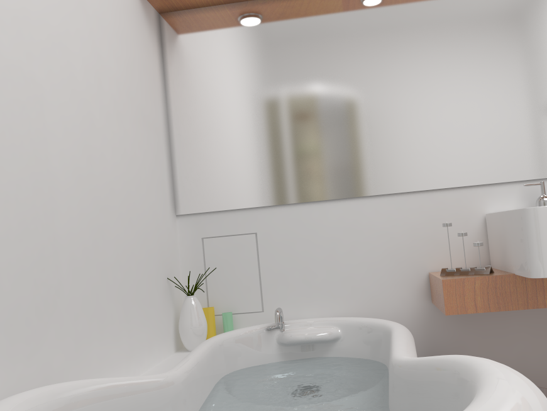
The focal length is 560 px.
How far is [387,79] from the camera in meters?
2.30

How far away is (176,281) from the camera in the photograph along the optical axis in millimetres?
2328

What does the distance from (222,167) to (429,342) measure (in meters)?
1.12

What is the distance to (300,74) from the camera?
2.36m

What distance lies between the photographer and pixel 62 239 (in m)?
1.47

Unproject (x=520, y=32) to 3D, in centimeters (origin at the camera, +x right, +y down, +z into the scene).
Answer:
(100, -70, 223)

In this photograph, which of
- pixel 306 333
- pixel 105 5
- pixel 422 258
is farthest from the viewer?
pixel 422 258

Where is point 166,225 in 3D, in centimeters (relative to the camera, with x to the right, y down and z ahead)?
(-43, 8, 228)

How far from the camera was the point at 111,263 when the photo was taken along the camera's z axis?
1744mm

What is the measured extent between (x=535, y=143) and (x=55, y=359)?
6.20ft

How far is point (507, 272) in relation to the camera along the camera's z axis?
191 centimetres

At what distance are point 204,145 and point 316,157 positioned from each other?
0.48 m

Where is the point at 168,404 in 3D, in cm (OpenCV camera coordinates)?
(-26, 50, 141)

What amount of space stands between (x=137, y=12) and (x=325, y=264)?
125cm

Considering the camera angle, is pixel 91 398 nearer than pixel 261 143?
Yes

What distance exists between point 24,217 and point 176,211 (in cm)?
110

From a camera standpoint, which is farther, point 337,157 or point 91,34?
point 337,157

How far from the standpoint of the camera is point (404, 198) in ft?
7.46

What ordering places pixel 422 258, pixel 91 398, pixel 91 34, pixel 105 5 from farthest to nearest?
pixel 422 258
pixel 105 5
pixel 91 34
pixel 91 398

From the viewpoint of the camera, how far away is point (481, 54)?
2249 mm

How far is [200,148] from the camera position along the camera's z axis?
2.41 meters

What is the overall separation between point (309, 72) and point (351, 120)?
27 cm

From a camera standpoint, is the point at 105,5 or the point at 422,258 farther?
the point at 422,258
